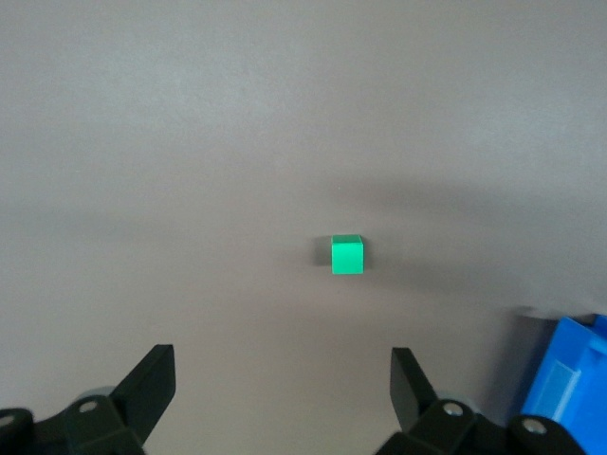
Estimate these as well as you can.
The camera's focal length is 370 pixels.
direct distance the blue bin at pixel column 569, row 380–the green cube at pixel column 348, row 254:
27.8 cm
